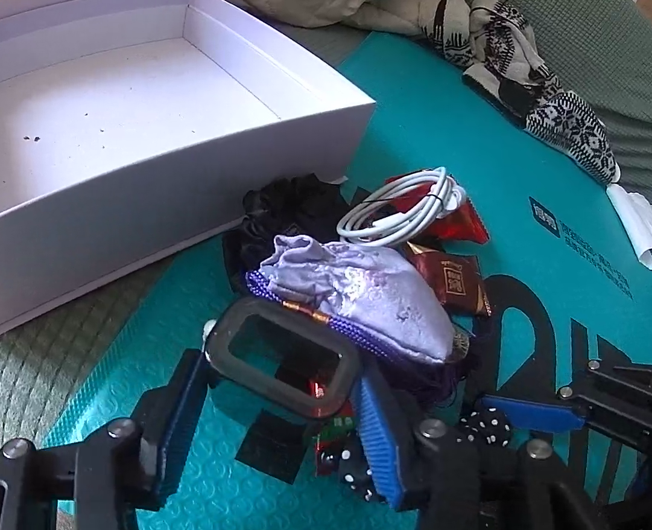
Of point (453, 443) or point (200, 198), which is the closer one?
point (453, 443)

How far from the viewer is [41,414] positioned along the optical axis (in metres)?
0.13

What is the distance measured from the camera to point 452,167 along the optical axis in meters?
0.36

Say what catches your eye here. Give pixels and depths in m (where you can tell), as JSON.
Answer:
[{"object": "open white box", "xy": [138, 180], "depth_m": 0.138}, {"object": "coiled white cable", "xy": [397, 210]}, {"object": "lilac satin pouch", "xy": [367, 295], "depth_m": 0.139}, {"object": "teal bubble mailer", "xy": [222, 518], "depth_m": 0.130}]

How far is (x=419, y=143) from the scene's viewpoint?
0.36m

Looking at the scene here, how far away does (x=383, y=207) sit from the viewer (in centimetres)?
24.1

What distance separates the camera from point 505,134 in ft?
1.58

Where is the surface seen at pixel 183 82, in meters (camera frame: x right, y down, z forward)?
(-0.124, -0.165, 0.286)

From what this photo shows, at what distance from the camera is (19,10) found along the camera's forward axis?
7.14 inches

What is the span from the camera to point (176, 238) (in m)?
0.19

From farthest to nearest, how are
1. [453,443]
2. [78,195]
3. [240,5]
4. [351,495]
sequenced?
[240,5], [351,495], [78,195], [453,443]

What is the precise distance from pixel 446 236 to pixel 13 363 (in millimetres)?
292

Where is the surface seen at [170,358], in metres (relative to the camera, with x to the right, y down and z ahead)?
(-0.073, 0.045, 0.162)

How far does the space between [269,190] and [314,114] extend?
0.05 m

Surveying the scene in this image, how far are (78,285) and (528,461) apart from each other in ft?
0.63

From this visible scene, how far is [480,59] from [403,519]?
733 mm

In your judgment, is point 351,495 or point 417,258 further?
point 417,258

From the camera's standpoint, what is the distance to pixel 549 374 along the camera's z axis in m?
0.25
